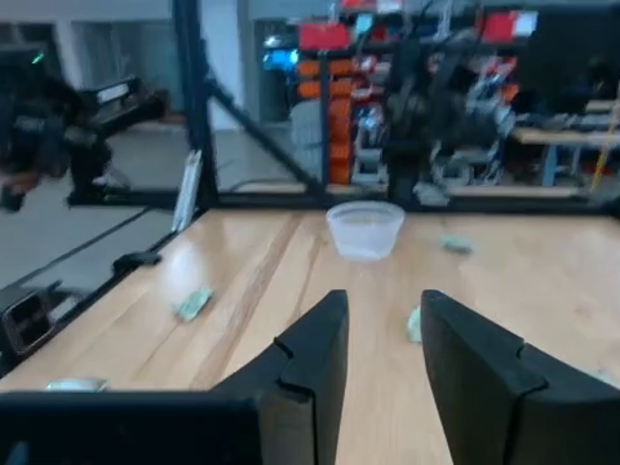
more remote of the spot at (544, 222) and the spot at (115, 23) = the spot at (115, 23)
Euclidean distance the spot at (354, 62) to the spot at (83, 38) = 12 ft
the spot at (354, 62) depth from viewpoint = 8 ft
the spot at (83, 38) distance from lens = 16 ft
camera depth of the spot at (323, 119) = 9 ft
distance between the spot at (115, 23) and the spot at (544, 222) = 17 ft
